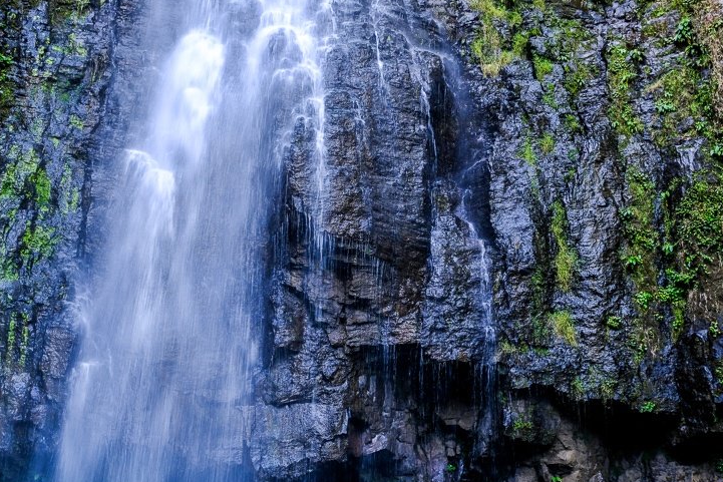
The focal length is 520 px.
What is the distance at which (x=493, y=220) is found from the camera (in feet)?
30.7

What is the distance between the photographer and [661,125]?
31.4 ft

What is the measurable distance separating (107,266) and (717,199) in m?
10.3

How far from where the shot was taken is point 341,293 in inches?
343

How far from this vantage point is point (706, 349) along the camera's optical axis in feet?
26.5

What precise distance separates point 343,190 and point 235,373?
3.62 m

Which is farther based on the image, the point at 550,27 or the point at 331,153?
the point at 550,27

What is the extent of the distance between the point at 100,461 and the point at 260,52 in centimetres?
827

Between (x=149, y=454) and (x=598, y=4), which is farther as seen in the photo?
(x=598, y=4)

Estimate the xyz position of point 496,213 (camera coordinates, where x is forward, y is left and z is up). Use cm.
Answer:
(939, -241, 48)

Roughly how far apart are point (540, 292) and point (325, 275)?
144 inches

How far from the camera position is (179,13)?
11345 mm

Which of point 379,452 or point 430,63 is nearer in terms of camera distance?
point 379,452

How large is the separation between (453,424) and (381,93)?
20.1 ft

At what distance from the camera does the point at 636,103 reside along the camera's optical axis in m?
9.92

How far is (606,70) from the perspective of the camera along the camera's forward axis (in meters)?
10.4

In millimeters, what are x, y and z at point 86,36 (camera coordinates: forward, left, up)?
(10123, 5446, 4052)

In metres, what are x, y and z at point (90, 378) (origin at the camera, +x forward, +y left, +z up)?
(8.33, 4.46, -2.26)

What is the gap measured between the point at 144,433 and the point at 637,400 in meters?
7.83

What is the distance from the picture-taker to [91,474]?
8144 mm

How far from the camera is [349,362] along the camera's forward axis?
8.58 metres
